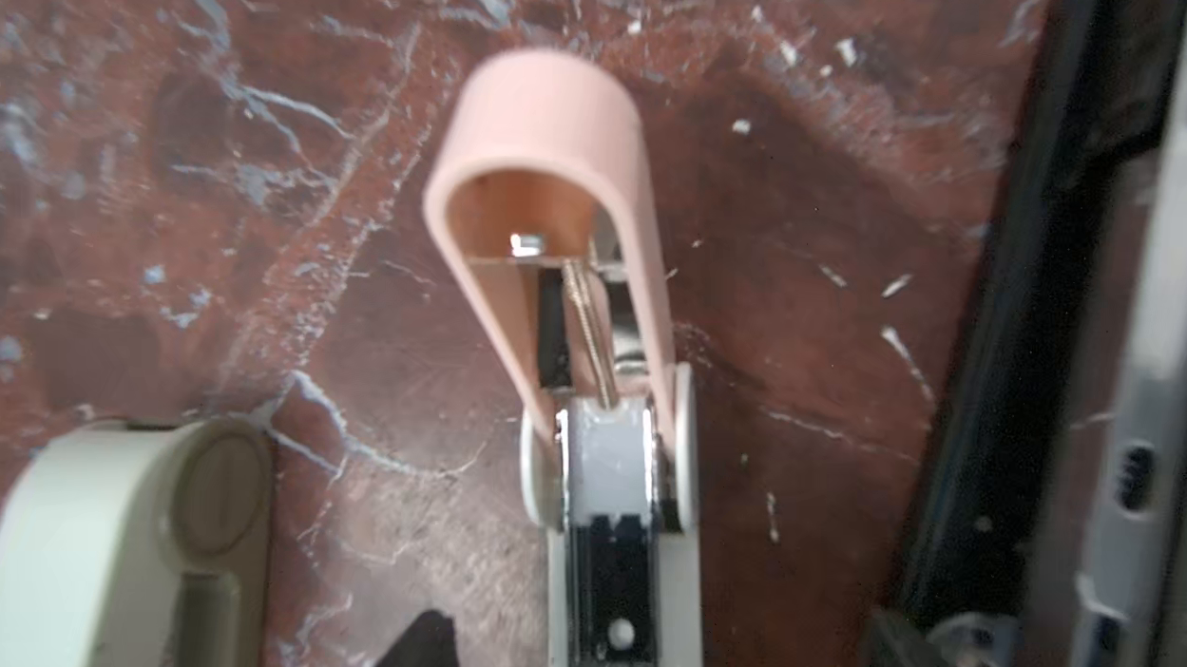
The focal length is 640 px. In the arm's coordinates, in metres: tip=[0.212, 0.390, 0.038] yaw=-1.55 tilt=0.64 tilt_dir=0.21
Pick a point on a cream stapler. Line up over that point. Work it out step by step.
Cream stapler: pixel (89, 589)
Going straight down, the gripper lands at: (654, 612)
Error right in the image ~ -0.090 m
Error up in the image ~ 0.005 m
Image right, in the arm's axes = (cos(yaw), sin(yaw)) = (cos(-1.55), sin(-1.55)) = (0.021, -1.000)
Image up, in the arm's axes = (-sin(yaw), cos(yaw)) = (1.000, 0.021)
Move = error right * image right + error up * image up = -0.090 * (0.021, -1.000) + 0.005 * (1.000, 0.021) = (0.003, 0.090) m
Goal = tip + move = (0.212, 0.390) + (0.003, 0.090) = (0.215, 0.480) m
Distance to move = sqrt(0.003**2 + 0.090**2) = 0.090 m
Already lined up (within 0.02 m)? 0.090 >= 0.02, so no
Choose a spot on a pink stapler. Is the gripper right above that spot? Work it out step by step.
Pink stapler: pixel (621, 569)
Going straight down, the gripper lands at: (654, 612)
Error right in the image ~ -0.006 m
Error up in the image ~ 0.006 m
Image right, in the arm's axes = (cos(yaw), sin(yaw)) = (cos(-1.55), sin(-1.55)) = (0.021, -1.000)
Image up, in the arm's axes = (-sin(yaw), cos(yaw)) = (1.000, 0.021)
Move = error right * image right + error up * image up = -0.006 * (0.021, -1.000) + 0.006 * (1.000, 0.021) = (0.006, 0.006) m
Goal = tip + move = (0.212, 0.390) + (0.006, 0.006) = (0.218, 0.396) m
Distance to move = sqrt(0.006**2 + 0.006**2) = 0.008 m
Lined up (within 0.02 m)? 0.008 < 0.02, so yes
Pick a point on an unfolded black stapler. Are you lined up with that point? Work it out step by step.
Unfolded black stapler: pixel (1144, 390)
Going straight down, the gripper lands at: (654, 612)
Error right in the image ~ 0.071 m
Error up in the image ~ 0.034 m
Image right, in the arm's axes = (cos(yaw), sin(yaw)) = (cos(-1.55), sin(-1.55)) = (0.021, -1.000)
Image up, in the arm's axes = (-sin(yaw), cos(yaw)) = (1.000, 0.021)
Move = error right * image right + error up * image up = 0.071 * (0.021, -1.000) + 0.034 * (1.000, 0.021) = (0.035, -0.070) m
Goal = tip + move = (0.212, 0.390) + (0.035, -0.070) = (0.247, 0.320) m
Distance to move = sqrt(0.035**2 + (-0.070)**2) = 0.078 m
Lined up (within 0.02 m)? 0.078 >= 0.02, so no
